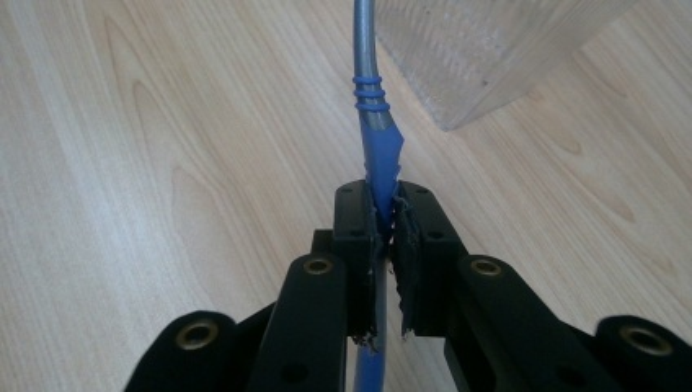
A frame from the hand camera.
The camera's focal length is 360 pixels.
<question>the depth at the surface at (638,267)? Tell me briefly.</question>
<answer>The depth is 20.5cm.</answer>
<question>the depth at the surface at (614,59)? Tell me briefly.</question>
<answer>The depth is 25.5cm.</answer>
<question>the depth at the surface at (141,208)? Tell me briefly.</question>
<answer>The depth is 18.0cm.</answer>
<question>the depth at the surface at (351,123)? Tell me briefly.</question>
<answer>The depth is 21.1cm.</answer>
<question>the depth at the surface at (354,237)? Tell me briefly.</question>
<answer>The depth is 7.8cm.</answer>
<question>the depth at the surface at (456,108)? Tell me briefly.</question>
<answer>The depth is 19.6cm.</answer>
<question>distance the surface at (441,185) and the surface at (614,59)
Tell me briefly.</question>
<answer>About 17.5cm apart.</answer>
